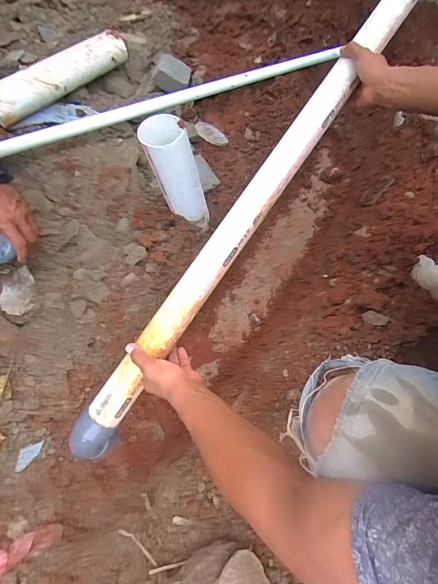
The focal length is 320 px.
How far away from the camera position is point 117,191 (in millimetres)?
799

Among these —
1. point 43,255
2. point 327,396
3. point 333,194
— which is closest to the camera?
point 327,396

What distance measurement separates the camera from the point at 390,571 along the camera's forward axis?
19.1cm

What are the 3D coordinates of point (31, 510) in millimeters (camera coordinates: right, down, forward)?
(-358, 425, 751)

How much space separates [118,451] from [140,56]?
113.0cm

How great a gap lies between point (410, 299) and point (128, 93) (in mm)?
1013

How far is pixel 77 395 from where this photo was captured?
2.588ft

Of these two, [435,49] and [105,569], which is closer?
[105,569]

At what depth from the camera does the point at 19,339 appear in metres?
0.744

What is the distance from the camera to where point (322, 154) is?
1128mm

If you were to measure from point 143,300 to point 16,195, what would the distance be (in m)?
0.323

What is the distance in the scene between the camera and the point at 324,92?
547mm

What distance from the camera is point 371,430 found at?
0.238m

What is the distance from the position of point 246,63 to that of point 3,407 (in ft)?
4.077

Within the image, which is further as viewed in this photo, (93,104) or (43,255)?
(93,104)

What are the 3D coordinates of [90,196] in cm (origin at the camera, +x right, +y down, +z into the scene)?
(-30.1, -23.9, 82.1)

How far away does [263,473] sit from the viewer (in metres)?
0.331

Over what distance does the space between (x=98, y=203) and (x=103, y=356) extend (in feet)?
1.156

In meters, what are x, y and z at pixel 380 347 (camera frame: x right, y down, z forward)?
(0.328, 0.108, 0.626)

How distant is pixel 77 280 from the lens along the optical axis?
2.567 ft

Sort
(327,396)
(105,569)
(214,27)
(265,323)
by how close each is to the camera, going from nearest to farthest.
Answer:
(327,396) < (105,569) < (265,323) < (214,27)

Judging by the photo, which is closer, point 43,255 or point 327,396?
point 327,396

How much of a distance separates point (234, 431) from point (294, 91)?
1036mm
